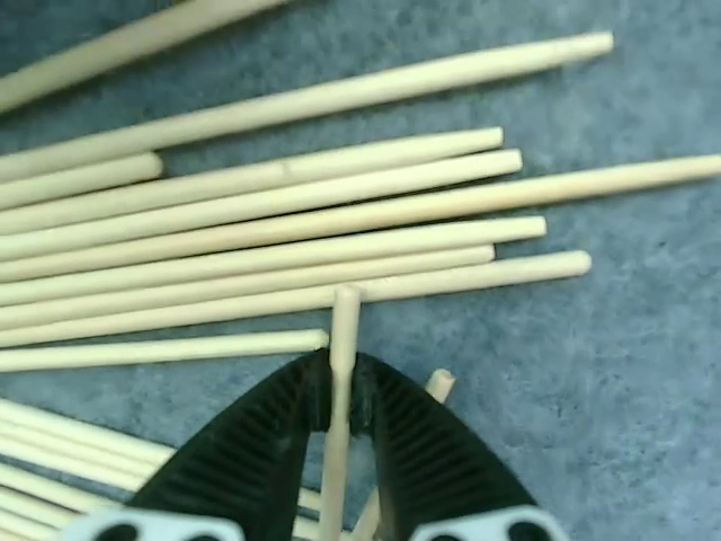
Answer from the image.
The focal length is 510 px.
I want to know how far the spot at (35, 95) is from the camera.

approx. 10.6 cm

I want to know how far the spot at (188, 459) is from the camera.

approx. 8.8 cm

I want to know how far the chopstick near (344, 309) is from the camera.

approx. 11.8 cm

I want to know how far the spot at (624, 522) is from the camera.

approx. 14.8 cm

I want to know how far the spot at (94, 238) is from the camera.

approx. 11.5 cm

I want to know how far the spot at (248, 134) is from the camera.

approx. 11.0 cm

